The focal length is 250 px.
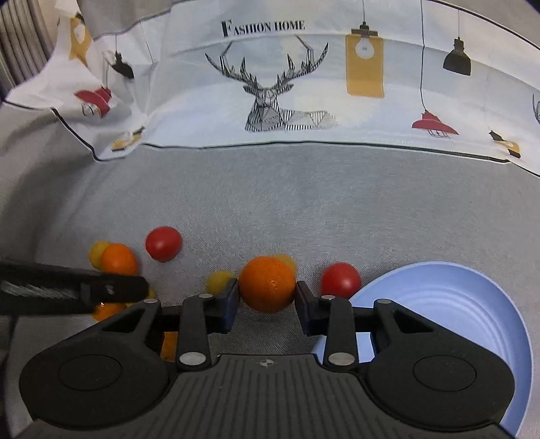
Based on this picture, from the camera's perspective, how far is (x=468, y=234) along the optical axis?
19.1cm

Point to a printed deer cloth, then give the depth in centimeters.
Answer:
(270, 84), 35.6 centimeters

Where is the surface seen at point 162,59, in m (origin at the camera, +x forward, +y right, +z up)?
(0.328, -0.180, 0.283)

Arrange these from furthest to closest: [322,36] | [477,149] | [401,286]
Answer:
1. [322,36]
2. [477,149]
3. [401,286]

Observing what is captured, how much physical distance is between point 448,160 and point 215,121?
321 mm

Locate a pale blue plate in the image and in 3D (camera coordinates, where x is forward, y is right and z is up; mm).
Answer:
(473, 304), at (145, 164, -62)

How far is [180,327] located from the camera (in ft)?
0.237

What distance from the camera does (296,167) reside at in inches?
10.41

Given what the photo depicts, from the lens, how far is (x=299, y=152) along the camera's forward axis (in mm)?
278

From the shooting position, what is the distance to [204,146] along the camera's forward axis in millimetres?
303

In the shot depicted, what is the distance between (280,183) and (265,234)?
63 mm

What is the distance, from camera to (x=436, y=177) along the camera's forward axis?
9.22 inches

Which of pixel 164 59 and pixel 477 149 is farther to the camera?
pixel 164 59

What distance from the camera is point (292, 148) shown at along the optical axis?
28.3cm

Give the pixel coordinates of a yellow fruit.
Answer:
(219,280)

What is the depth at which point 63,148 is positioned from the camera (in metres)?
0.246

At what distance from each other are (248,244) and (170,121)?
0.818 ft

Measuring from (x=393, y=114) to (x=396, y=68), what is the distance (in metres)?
0.088

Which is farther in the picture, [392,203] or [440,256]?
[392,203]

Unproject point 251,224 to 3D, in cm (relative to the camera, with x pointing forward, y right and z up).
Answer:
(22.8, -1.5, 0.2)
